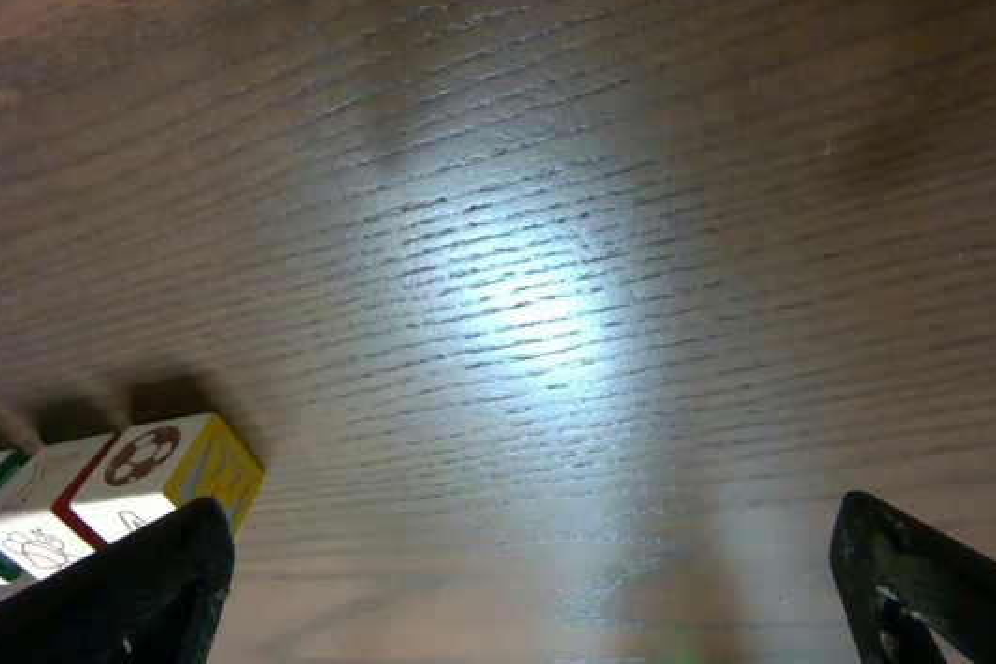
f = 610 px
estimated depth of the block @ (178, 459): 0.161 meters
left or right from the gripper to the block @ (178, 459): Left
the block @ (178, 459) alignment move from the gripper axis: 0.091 meters to the left and 0.028 meters down
